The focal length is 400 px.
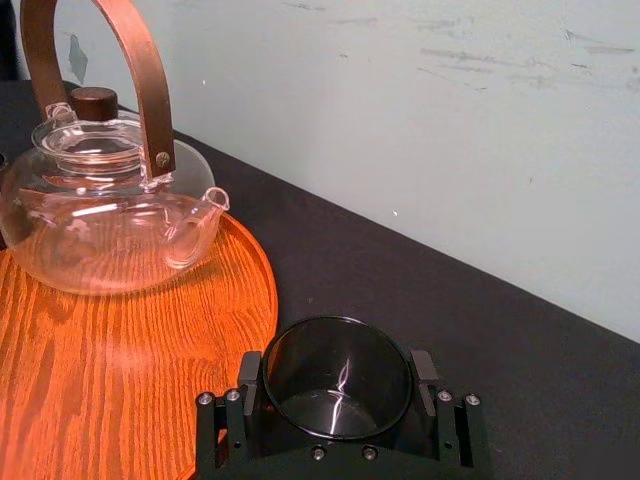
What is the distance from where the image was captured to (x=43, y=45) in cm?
26.6

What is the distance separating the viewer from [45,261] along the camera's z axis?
0.250 meters

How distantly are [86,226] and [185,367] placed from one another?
0.350ft

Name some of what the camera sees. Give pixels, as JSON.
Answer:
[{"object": "glass", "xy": [339, 391]}]

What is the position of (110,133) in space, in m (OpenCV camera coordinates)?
(-0.139, -0.074, 0.258)

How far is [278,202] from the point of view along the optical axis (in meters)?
0.424

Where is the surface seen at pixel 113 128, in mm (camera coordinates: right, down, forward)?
(-139, -78, 260)

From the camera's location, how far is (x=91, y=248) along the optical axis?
0.246 m

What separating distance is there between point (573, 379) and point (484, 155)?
0.584 feet

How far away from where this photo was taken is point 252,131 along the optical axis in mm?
476

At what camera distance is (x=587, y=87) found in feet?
0.864

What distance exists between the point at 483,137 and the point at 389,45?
0.112 m

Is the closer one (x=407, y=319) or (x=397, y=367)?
(x=397, y=367)

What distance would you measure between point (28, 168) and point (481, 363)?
1.067 ft

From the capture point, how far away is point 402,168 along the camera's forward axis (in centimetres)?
37.1

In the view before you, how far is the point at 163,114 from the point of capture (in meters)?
0.229

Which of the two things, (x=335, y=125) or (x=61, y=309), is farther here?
(x=335, y=125)

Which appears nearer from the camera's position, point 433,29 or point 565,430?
point 565,430
